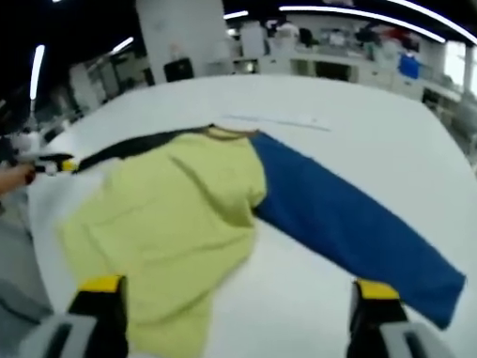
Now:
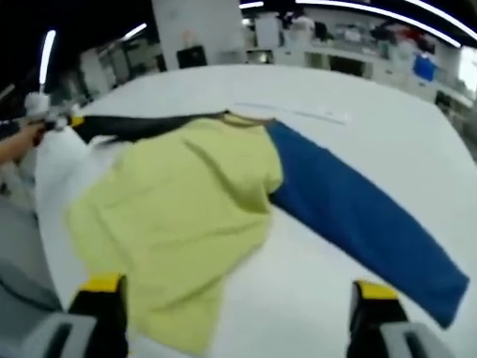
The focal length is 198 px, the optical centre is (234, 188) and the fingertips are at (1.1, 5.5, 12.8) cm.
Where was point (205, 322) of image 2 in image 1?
[196, 336]
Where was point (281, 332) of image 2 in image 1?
[272, 342]
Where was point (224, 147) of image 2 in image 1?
[209, 161]
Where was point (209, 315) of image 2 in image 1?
[200, 329]
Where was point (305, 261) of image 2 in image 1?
[292, 272]
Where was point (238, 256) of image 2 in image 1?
[225, 269]
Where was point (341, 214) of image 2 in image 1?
[326, 223]
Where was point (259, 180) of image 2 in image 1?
[243, 194]
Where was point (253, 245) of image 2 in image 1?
[239, 259]
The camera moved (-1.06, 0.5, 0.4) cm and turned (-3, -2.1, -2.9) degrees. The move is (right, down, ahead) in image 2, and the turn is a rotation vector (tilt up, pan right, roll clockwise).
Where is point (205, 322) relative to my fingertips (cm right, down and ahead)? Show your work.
Match in image 1: (196, 336)
Lens distortion: too large to triangulate
Depth by eye ≈ 14.7 cm
Right of the camera ≈ -2.6 cm
Down from the camera ≈ 12.1 cm
From the fingertips = (right, down, depth) − fingertips = (-2.6, 12.1, 14.7) − (1.1, 5.5, 12.8) = (-3.7, 6.6, 1.9) cm
Between the fingers? no
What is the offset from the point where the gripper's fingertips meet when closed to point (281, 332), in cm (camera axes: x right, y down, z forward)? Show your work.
Match in image 1: (272, 342)
Lens distortion: too large to triangulate
Depth by eye ≈ 13.6 cm
Right of the camera ≈ 4.1 cm
Down from the camera ≈ 12.6 cm
From the fingertips = (right, down, depth) − fingertips = (4.1, 12.6, 13.6) − (1.1, 5.5, 12.8) = (3.0, 7.1, 0.8) cm
Between the fingers? no
